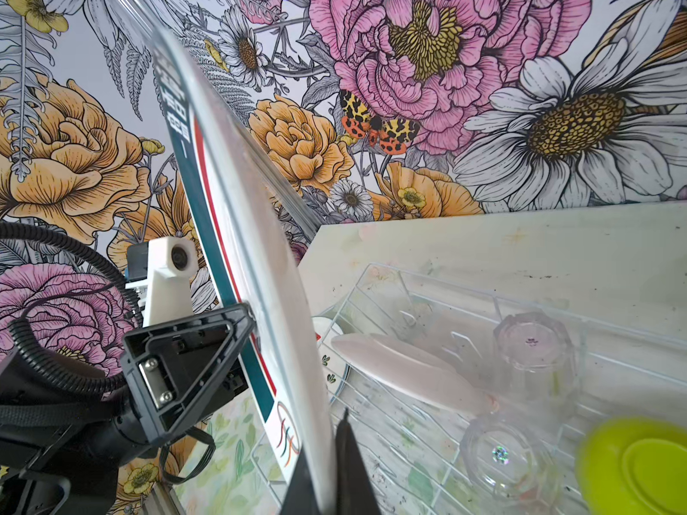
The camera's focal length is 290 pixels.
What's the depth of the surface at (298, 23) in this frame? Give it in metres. 0.479 m.
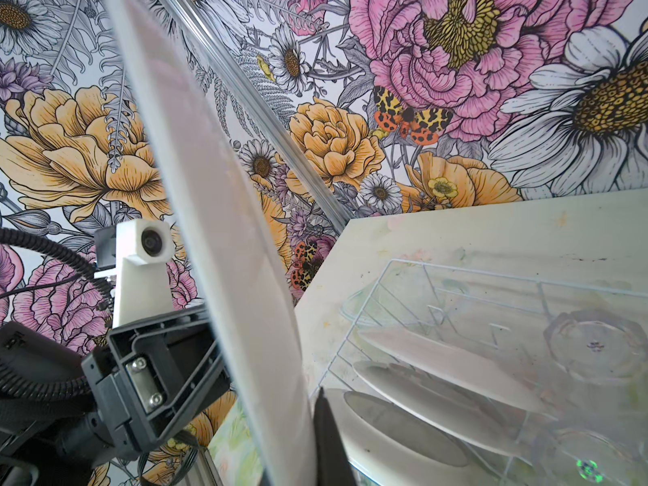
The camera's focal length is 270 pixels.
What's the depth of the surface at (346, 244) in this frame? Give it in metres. 0.813 m.
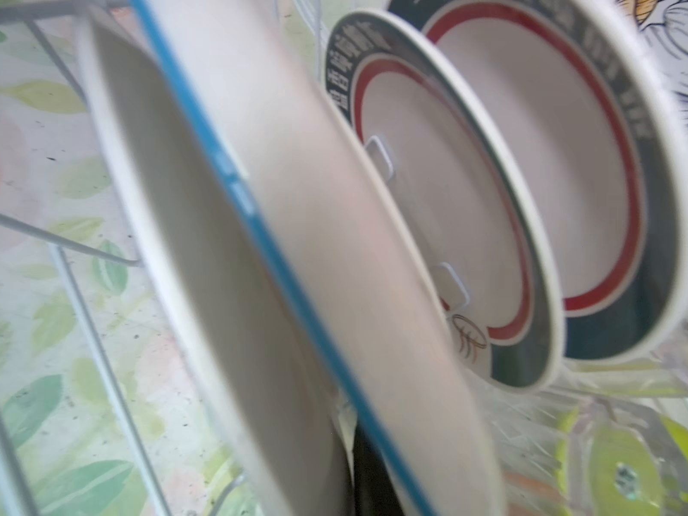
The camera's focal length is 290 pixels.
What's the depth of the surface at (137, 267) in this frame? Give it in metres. 0.196 m.
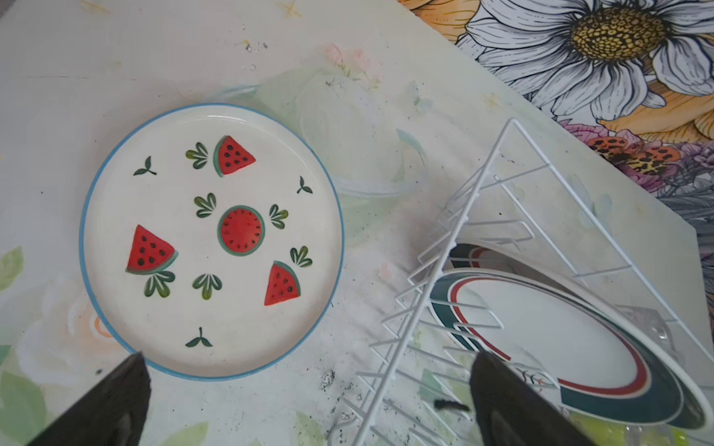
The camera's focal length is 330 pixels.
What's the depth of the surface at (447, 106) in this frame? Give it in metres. 0.467 m.
